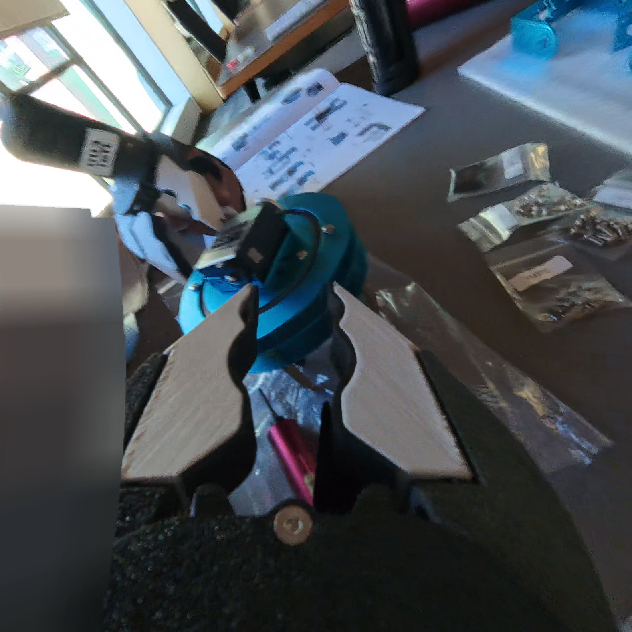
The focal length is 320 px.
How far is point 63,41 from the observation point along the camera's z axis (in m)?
2.781

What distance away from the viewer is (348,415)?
7.5 cm

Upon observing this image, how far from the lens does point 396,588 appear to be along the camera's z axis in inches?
1.77

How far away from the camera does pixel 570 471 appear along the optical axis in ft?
0.447

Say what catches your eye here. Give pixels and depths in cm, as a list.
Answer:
- printed manual [311, 142]: 43.3 cm
- servo [262, 237]: 17.1 cm
- black cylinder [378, 17]: 34.7 cm
- pink rod [291, 458]: 17.9 cm

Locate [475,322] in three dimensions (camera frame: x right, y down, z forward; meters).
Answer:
(0.090, 0.004, 0.189)

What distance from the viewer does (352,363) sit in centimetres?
9.8

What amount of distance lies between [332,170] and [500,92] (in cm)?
16.4

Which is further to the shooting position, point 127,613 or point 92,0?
point 92,0

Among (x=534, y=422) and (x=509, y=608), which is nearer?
(x=509, y=608)

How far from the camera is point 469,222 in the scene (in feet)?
0.764

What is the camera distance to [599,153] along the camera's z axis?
217 mm

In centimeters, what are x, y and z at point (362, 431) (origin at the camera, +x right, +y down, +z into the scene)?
(1.0, 2.5, 7.1)

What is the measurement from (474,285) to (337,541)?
187mm

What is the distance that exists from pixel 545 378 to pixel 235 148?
536 millimetres

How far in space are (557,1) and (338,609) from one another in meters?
0.462

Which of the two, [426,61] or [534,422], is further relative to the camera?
[426,61]

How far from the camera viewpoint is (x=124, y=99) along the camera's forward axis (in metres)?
3.434
